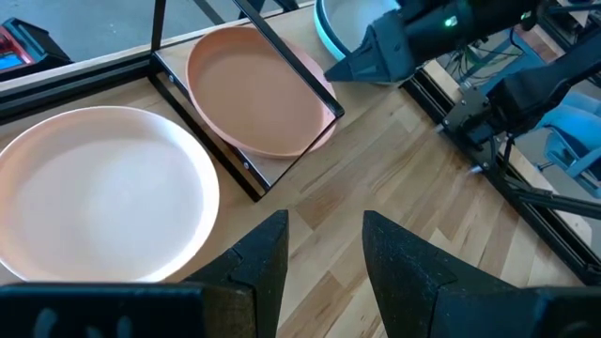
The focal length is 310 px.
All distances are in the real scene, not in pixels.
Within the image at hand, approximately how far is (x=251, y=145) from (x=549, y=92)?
1.509 ft

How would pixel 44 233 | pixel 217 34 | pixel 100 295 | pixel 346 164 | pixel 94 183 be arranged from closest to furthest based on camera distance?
1. pixel 100 295
2. pixel 44 233
3. pixel 94 183
4. pixel 217 34
5. pixel 346 164

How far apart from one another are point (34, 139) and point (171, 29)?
60.26 inches

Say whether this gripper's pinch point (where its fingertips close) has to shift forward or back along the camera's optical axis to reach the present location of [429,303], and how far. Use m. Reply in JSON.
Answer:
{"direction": "back", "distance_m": 0.047}

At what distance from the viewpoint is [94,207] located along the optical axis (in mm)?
286

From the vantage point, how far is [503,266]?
0.508 meters

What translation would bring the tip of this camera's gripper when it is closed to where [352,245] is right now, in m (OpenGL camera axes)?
(0.055, -0.077, -0.286)

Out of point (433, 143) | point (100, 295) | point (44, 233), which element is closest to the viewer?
point (100, 295)

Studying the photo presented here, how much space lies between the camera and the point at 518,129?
51.2cm

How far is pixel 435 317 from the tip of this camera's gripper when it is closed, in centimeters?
5.3

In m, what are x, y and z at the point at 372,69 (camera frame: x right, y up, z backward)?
(0.074, 0.108, -0.323)

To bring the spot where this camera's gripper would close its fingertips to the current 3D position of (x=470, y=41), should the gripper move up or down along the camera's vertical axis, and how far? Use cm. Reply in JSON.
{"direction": "up", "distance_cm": 14.6}

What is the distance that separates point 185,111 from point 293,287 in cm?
24.6

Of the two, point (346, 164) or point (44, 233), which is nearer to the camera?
point (44, 233)

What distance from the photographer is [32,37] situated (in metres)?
0.786

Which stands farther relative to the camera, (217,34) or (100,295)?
(217,34)

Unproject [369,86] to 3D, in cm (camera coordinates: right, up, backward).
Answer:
(10.6, 13.4, -47.9)

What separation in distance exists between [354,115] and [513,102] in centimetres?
28.0

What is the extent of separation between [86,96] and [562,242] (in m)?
0.821

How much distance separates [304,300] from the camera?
33.6cm

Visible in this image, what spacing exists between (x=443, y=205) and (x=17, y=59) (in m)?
1.046

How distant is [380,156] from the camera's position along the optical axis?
19.45 inches

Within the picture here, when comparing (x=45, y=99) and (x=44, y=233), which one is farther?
(x=45, y=99)

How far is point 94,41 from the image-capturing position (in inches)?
52.89

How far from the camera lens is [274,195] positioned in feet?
1.238

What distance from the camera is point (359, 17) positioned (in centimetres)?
47.4

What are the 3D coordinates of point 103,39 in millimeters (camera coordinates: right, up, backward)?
(-901, 597, -1365)
